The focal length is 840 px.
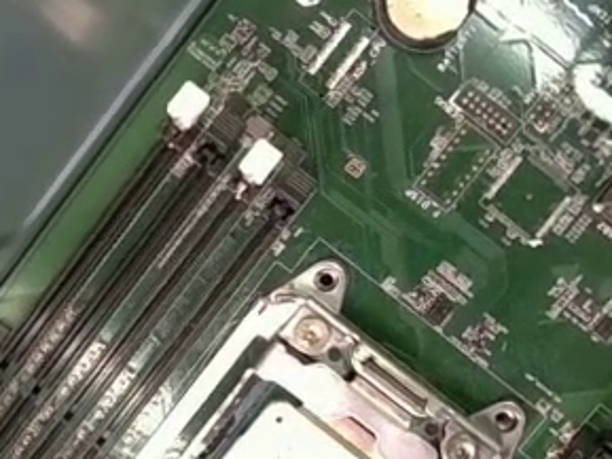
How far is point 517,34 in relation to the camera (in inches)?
8.07

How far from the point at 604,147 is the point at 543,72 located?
0.90 inches

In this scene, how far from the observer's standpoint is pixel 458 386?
0.205 metres

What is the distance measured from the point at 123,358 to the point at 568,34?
13.2 cm

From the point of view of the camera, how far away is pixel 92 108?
0.186m

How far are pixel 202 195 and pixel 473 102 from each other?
68 millimetres

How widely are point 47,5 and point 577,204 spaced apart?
0.431ft

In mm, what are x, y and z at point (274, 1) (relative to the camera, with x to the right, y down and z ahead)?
(-8, -54, 205)

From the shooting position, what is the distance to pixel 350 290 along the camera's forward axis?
205 millimetres

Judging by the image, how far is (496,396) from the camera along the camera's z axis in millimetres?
205

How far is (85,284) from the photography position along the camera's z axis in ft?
0.667

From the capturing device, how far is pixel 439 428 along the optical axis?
202mm

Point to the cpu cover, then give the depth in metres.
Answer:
[312,335], 0.199 metres

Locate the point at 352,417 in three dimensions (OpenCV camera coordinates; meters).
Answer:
(0.011, 0.045, 0.198)

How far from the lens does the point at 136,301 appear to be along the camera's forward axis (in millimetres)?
203
